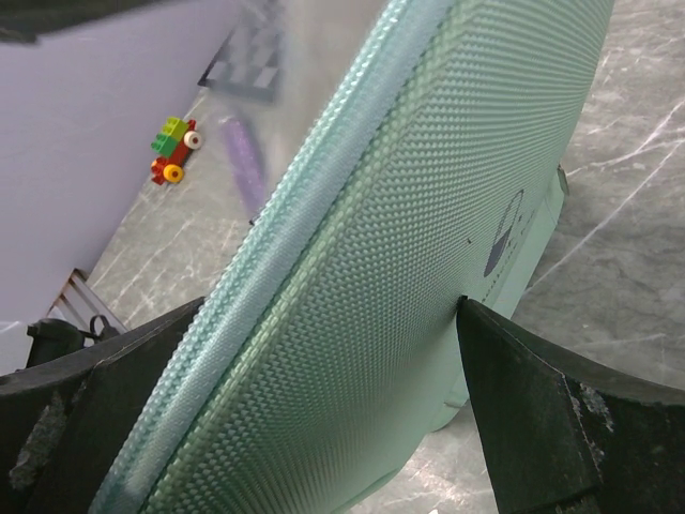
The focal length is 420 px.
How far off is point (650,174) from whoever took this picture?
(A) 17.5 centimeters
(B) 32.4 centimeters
(B) 32.4 centimeters
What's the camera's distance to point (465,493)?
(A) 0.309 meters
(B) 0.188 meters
(A) 0.309 meters
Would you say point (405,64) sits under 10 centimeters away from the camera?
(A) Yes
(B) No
(A) Yes
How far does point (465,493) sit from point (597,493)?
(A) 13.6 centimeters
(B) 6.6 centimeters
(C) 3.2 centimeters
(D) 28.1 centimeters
(D) 28.1 centimeters
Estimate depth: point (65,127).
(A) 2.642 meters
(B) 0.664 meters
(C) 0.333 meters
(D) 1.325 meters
(B) 0.664 meters
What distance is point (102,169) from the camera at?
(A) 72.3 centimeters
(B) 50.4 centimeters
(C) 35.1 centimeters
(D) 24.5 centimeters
(A) 72.3 centimeters
